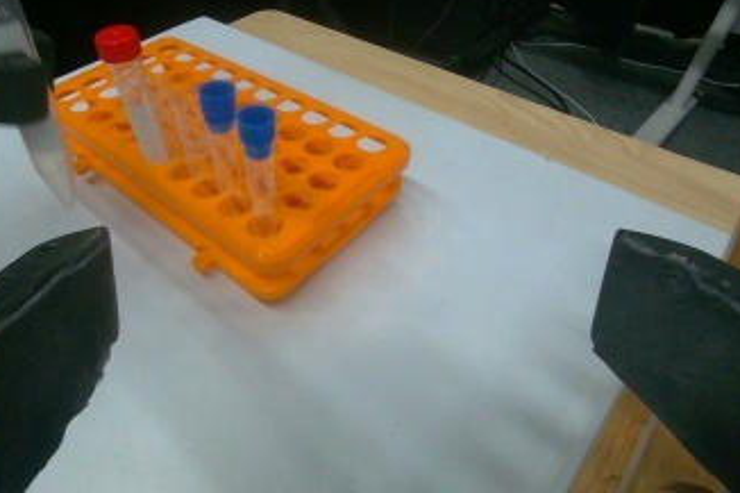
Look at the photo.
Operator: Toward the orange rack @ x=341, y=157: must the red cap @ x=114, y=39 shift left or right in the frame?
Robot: Right
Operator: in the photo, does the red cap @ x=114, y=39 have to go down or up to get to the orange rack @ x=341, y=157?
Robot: Down
